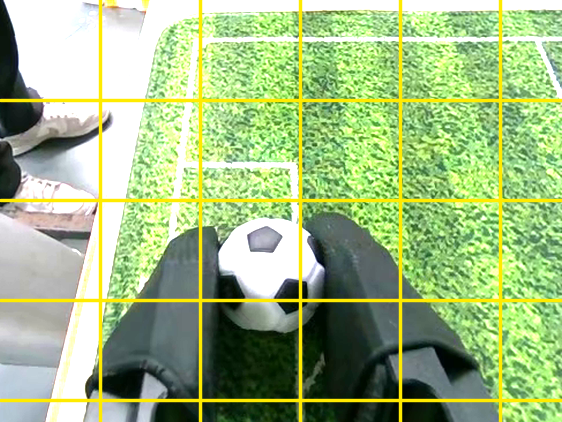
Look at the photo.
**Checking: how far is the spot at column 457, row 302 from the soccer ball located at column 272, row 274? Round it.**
5 cm

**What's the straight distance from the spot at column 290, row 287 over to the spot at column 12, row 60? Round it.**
79 cm

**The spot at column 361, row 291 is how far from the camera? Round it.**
7 cm

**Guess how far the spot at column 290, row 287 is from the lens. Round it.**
8 cm

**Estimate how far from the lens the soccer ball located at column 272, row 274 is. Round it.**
8 cm

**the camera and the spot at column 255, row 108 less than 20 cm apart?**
Yes

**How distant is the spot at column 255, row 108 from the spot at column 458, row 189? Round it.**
5 cm

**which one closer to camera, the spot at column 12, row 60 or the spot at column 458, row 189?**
The spot at column 458, row 189

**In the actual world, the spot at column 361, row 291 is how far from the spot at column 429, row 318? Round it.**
1 cm

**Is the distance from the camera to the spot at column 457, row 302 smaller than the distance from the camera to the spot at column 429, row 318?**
No

